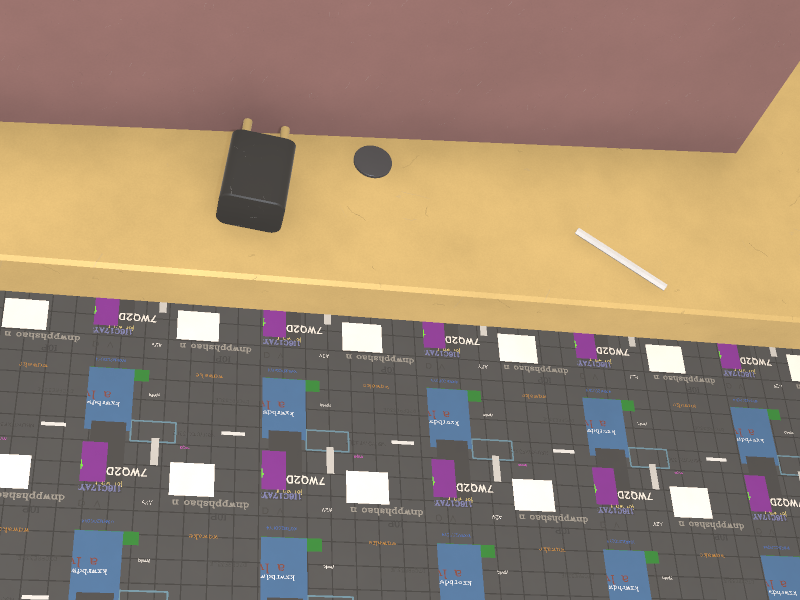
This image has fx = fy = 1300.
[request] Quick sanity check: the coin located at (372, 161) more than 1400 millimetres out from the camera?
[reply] No
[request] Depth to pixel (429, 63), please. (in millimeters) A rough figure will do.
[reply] 632 millimetres
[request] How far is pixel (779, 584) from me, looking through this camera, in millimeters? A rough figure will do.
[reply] 1421 millimetres
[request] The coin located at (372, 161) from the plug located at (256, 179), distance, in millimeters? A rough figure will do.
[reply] 75 millimetres
